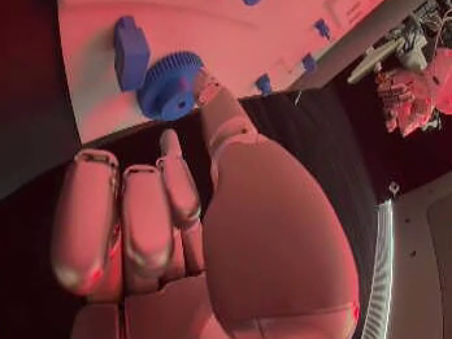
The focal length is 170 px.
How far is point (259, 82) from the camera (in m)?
0.236
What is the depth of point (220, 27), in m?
0.114
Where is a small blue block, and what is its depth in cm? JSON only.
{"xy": [133, 50], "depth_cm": 7.0}
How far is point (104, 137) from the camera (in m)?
0.147
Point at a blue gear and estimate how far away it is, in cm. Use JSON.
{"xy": [166, 94], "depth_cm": 12.5}
